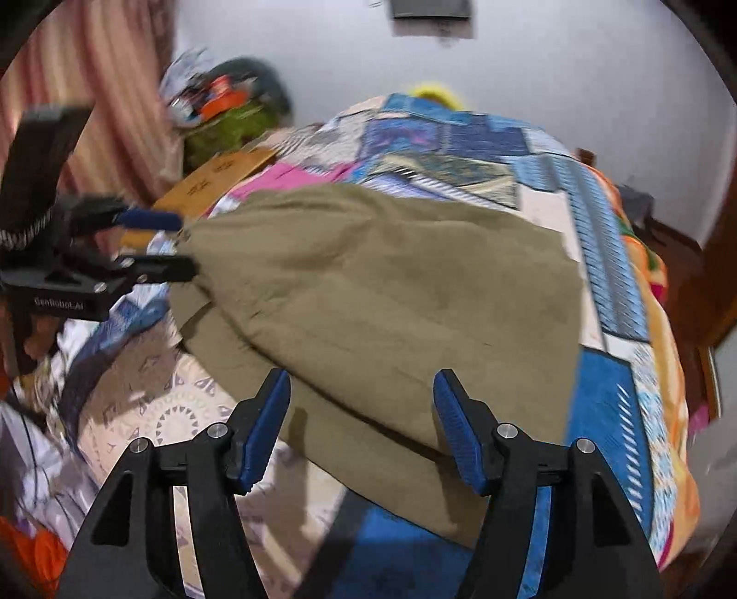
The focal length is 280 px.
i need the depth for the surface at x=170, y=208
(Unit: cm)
63.9
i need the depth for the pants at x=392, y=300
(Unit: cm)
17.9
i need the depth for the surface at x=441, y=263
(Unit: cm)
19.4
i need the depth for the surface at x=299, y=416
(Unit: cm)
13.3
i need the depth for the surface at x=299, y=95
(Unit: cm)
132.8
